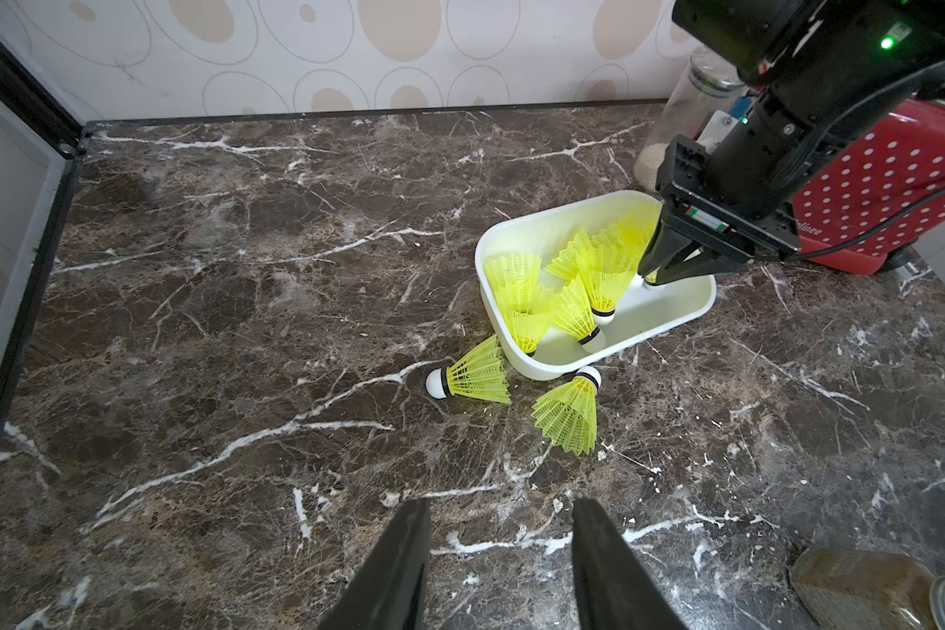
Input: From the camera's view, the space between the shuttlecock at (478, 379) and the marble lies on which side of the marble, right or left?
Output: Right
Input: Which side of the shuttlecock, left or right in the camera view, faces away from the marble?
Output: Right
